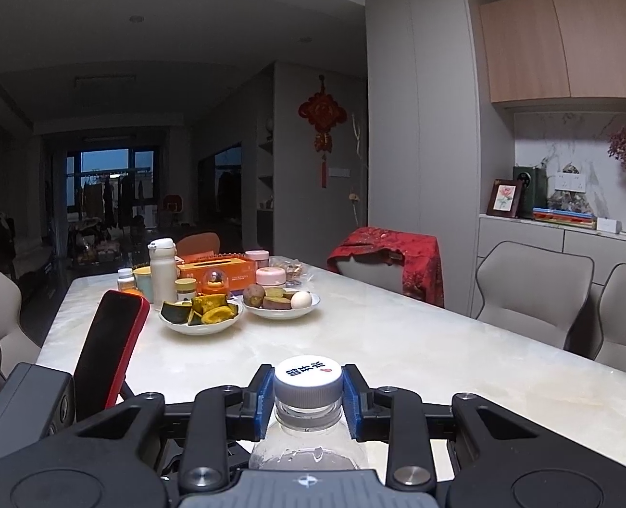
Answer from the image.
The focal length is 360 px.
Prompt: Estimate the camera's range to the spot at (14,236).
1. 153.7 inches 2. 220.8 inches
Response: 1

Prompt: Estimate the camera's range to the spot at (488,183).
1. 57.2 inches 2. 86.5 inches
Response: 1

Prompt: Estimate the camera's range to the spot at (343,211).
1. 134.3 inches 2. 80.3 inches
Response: 1

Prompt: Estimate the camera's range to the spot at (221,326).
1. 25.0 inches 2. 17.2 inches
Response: 1

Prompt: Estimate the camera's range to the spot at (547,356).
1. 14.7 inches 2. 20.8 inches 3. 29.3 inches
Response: 2

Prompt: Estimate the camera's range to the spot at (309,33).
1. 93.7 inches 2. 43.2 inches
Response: 1

